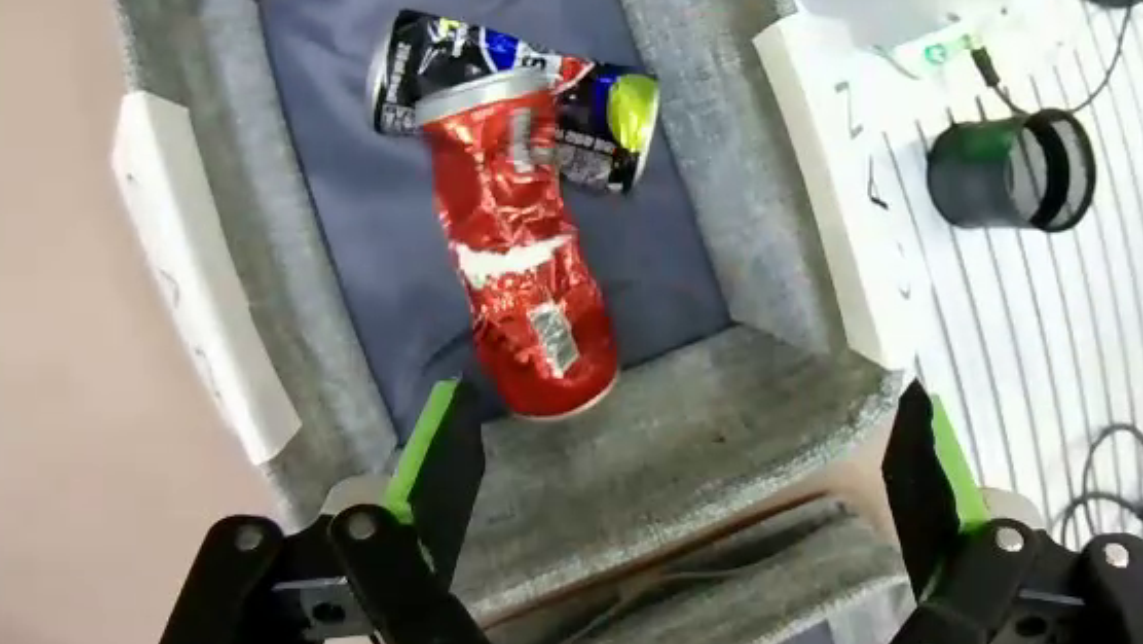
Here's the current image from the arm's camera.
[request] Say how far the red can @ [543, 338] is from the dark printed can @ [609, 101]. Give it in inches.
[reply] 3.7
[request] Before I go further, how long is the red can @ [543, 338] in inches?
[reply] 5.1
[request] I'm curious how wide the red can @ [543, 338] is. Give it in inches.
[reply] 1.8
[request] What's the camera depth reading for the red can @ [543, 338] in inches?
[reply] 10.7
